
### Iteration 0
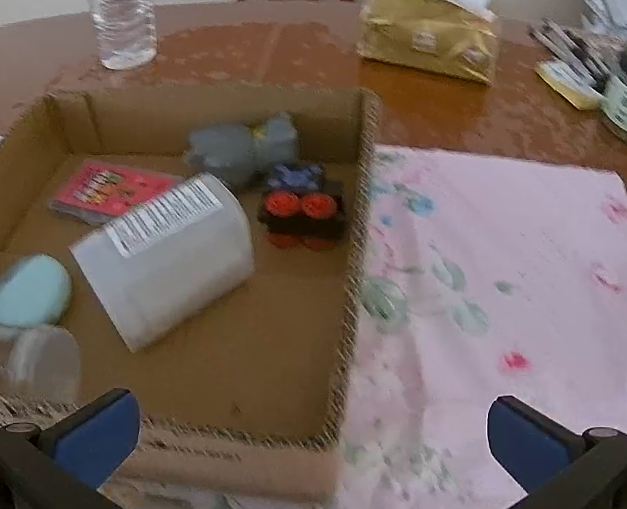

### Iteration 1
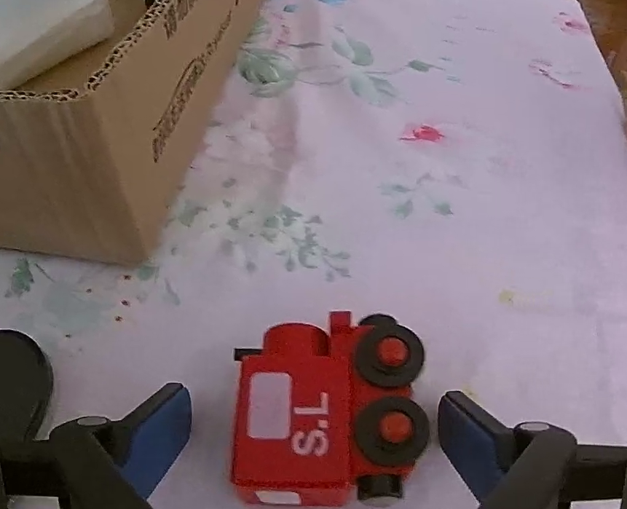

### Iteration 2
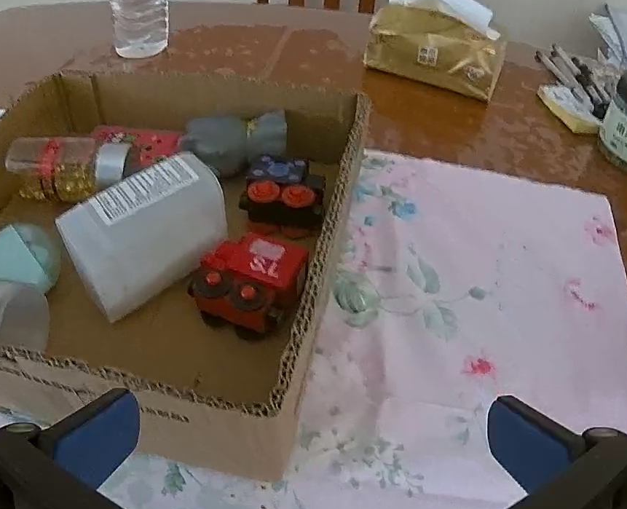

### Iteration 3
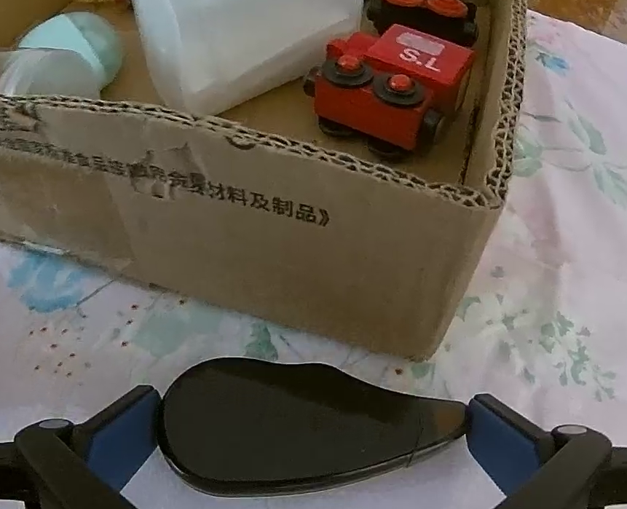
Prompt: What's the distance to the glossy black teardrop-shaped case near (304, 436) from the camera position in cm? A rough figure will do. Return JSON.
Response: {"value_cm": 13}

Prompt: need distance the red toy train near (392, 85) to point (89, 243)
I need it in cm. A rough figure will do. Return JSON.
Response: {"value_cm": 11}

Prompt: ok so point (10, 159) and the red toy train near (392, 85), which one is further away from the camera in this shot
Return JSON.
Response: {"value": "red toy train near (392, 85)"}

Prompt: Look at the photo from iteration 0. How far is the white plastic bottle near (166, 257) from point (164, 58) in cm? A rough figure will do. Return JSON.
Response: {"value_cm": 36}

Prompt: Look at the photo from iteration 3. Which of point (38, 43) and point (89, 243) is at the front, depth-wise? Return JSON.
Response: {"value": "point (89, 243)"}

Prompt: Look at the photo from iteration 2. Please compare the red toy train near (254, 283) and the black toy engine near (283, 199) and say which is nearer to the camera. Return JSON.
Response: {"value": "red toy train"}

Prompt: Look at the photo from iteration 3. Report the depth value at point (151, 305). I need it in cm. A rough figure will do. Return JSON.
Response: {"value_cm": 18}

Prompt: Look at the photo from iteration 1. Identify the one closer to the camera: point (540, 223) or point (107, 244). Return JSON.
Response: {"value": "point (107, 244)"}

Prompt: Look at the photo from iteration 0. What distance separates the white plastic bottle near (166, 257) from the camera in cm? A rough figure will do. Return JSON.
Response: {"value_cm": 25}

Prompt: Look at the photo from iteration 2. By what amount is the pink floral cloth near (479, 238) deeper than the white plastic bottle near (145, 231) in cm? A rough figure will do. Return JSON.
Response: {"value_cm": 11}

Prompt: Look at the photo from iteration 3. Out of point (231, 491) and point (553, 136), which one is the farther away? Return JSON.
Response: {"value": "point (553, 136)"}

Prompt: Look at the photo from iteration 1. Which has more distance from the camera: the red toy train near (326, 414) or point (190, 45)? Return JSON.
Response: {"value": "point (190, 45)"}

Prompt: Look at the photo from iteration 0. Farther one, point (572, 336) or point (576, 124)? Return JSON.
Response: {"value": "point (576, 124)"}

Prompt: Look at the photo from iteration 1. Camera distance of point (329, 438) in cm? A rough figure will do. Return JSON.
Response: {"value_cm": 12}

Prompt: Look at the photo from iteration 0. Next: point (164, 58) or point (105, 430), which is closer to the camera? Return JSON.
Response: {"value": "point (105, 430)"}

